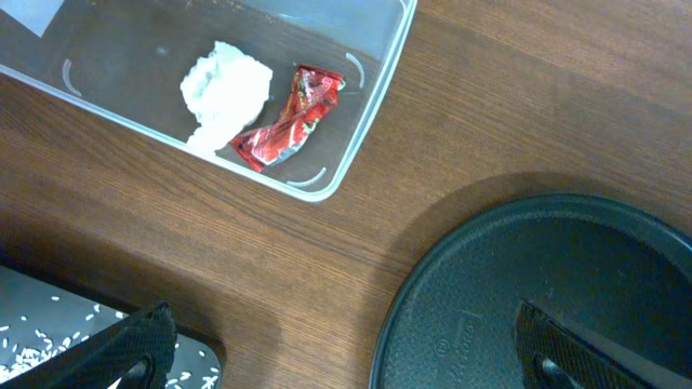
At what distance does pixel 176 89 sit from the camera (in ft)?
1.103

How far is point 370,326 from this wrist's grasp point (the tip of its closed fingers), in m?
0.231

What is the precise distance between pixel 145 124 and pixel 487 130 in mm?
330

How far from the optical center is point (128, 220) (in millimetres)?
314

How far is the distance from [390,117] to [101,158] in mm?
275

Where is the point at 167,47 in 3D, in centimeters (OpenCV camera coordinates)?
(-17.7, -14.6, 34.3)

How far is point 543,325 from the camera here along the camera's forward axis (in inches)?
3.21

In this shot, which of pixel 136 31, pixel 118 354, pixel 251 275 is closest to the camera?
pixel 118 354

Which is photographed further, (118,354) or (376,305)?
(376,305)

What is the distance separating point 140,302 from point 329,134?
8.86 inches

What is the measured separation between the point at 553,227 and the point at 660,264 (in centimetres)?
10.7

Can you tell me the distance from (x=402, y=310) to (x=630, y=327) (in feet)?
0.693

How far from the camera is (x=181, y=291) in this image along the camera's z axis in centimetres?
30.7

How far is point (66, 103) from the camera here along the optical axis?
32.9 centimetres

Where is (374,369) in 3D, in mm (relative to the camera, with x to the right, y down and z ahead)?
(23, 146, 294)

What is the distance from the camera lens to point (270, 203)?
32.4cm

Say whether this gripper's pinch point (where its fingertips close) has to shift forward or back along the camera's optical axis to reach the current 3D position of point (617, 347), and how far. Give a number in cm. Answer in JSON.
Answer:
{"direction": "back", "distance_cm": 2.9}

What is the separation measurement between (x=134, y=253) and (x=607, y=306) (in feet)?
1.413

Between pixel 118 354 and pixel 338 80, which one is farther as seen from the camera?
pixel 338 80

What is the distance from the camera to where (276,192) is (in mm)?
325

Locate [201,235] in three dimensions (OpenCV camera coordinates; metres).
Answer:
(-0.131, 0.036, 0.316)

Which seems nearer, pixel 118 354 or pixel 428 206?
pixel 118 354

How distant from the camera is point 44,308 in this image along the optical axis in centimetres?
28.8

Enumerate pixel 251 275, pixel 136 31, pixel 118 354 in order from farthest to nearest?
pixel 136 31, pixel 251 275, pixel 118 354

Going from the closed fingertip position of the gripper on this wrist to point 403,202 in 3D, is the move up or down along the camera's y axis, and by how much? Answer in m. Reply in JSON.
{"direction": "up", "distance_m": 0.027}

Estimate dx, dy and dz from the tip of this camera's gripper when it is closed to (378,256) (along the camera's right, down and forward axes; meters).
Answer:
(0.030, 0.022, 0.226)

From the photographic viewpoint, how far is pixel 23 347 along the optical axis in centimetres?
28.4
